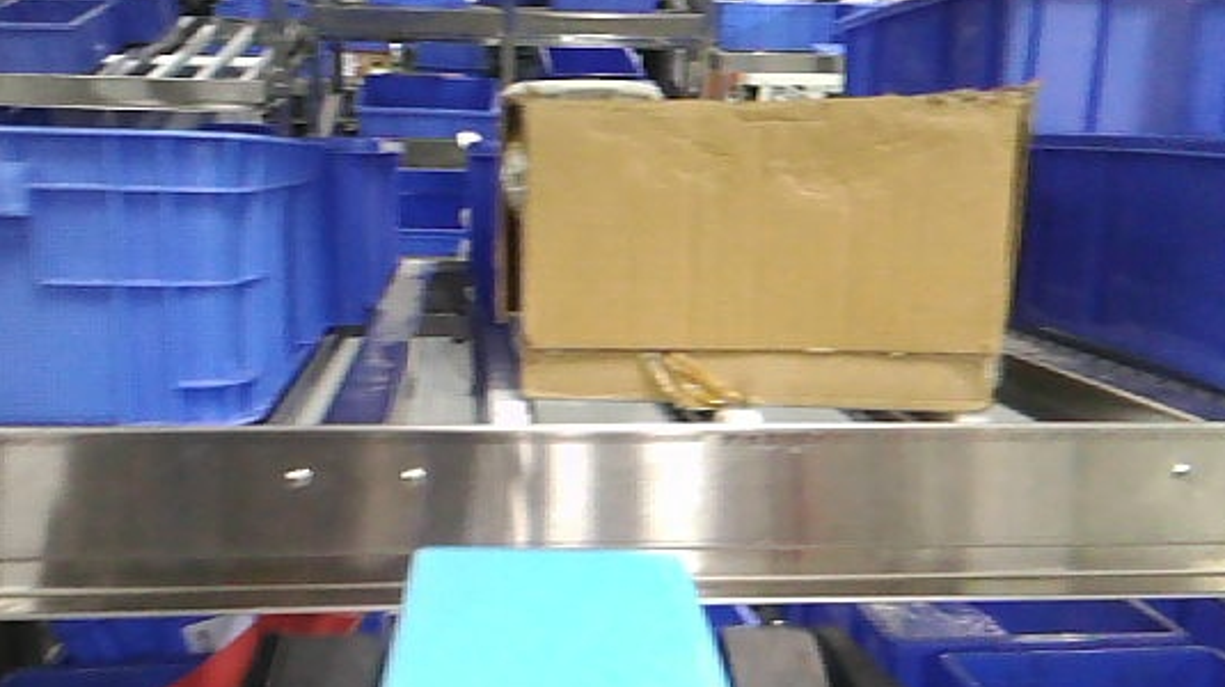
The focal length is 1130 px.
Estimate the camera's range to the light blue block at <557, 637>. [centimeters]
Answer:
9.9
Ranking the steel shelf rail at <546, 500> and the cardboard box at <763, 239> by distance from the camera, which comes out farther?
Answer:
cardboard box
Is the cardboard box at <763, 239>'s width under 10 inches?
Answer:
Yes.
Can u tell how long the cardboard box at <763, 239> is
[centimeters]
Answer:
34.4
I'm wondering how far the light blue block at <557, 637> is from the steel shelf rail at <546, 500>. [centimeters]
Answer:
50.7
